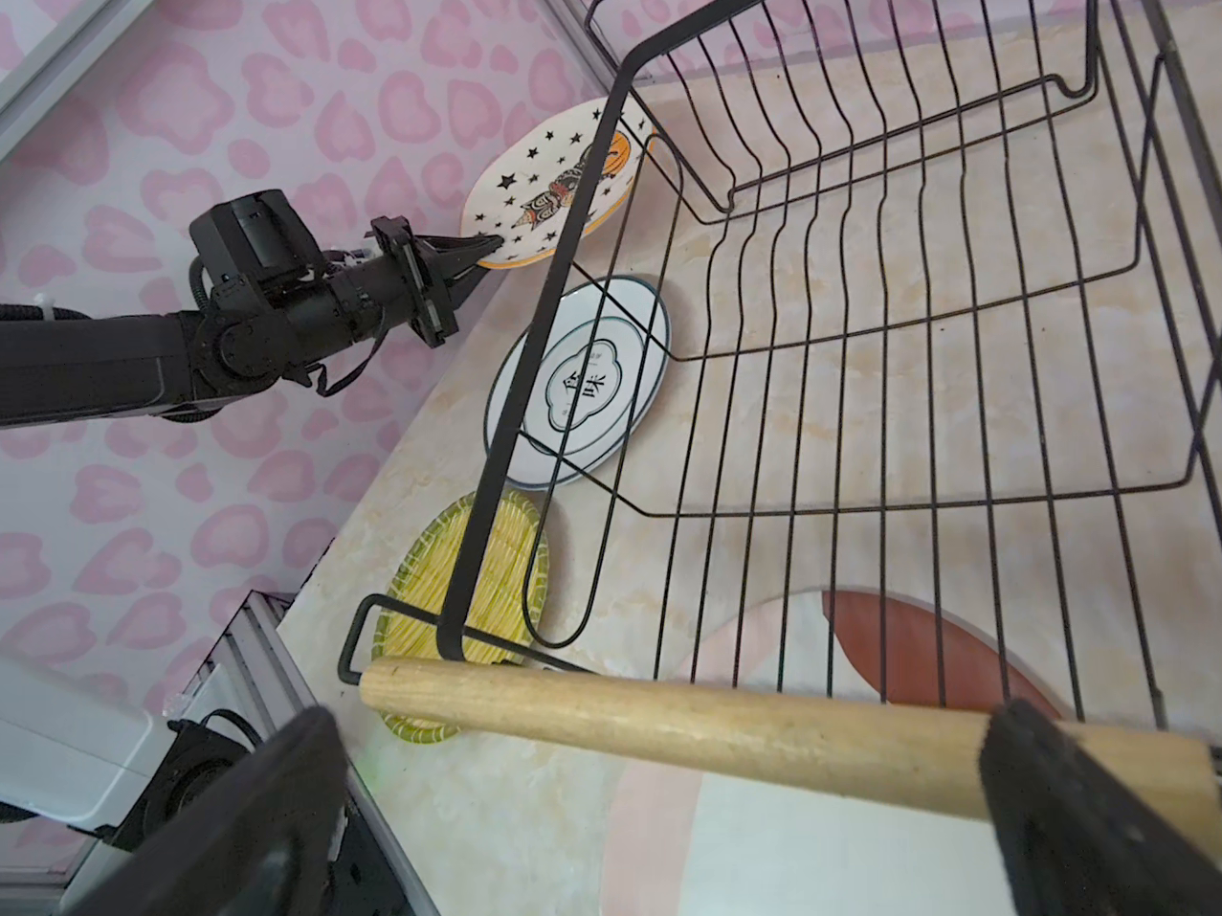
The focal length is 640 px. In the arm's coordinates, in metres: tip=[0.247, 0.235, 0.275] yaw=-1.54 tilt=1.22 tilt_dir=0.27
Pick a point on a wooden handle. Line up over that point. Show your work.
Wooden handle: at (871, 751)
Going straight down, the gripper lands at: (826, 805)
Gap right in the picture ≈ 0.012 m
Gap up in the picture ≈ 0.008 m
Picture right, in the arm's axes = (cos(yaw), sin(yaw)) = (cos(-1.54), sin(-1.54)) = (0.031, -1.000)
Picture up, in the arm's axes = (-sin(yaw), cos(yaw)) = (1.000, 0.031)
Move = gap right × picture right + gap up × picture up = 0.012 × (0.031, -1.000) + 0.008 × (1.000, 0.031) = (0.008, -0.012) m
Goal = tip + move = (0.247, 0.235) + (0.008, -0.012) = (0.255, 0.223) m
Distance to move = √(0.008² + (-0.012)²) = 0.014 m
Lined up before the move (within 0.02 m)? 0.014 < 0.02, so yes
